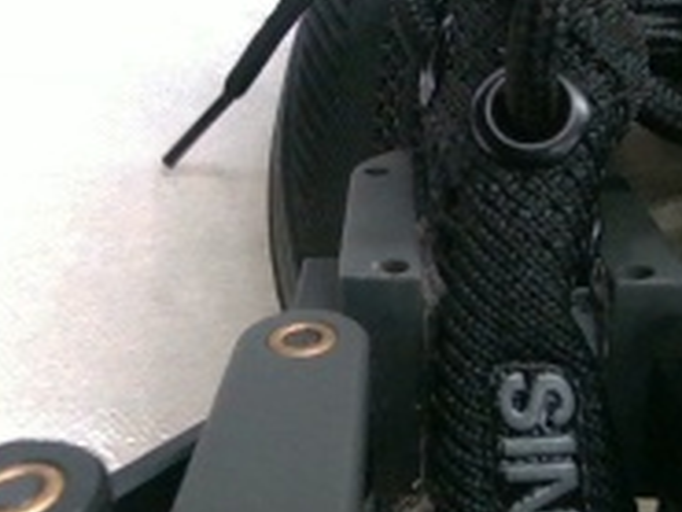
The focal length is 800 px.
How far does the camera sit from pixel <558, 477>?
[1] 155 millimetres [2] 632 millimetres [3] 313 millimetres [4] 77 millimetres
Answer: 4
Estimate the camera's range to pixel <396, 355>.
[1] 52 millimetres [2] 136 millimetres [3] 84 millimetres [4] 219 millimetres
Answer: 3
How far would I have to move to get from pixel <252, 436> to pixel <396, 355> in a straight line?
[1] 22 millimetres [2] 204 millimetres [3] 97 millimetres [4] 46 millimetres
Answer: 1
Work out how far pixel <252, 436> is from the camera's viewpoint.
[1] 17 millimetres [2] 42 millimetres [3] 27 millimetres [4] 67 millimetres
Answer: 4
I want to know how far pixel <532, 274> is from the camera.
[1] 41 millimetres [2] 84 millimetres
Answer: 2
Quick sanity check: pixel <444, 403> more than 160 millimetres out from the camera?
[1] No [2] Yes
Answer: 1
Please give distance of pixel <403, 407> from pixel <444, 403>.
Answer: 5 millimetres
